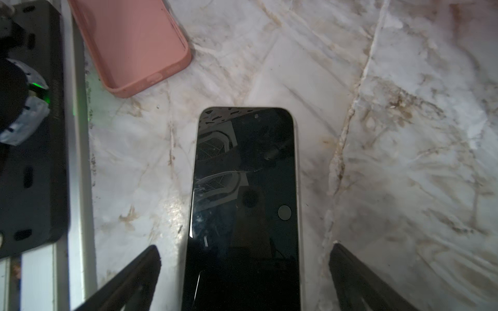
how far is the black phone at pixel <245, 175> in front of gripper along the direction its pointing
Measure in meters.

0.040

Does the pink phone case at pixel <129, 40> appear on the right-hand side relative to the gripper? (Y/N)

N.

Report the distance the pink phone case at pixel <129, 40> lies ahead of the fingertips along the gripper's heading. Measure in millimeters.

125

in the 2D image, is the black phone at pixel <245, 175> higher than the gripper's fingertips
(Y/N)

Y.

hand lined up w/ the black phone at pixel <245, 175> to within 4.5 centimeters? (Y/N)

Y.

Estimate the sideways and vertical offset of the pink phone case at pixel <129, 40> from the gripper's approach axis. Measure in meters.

0.104 to the left, 0.103 up

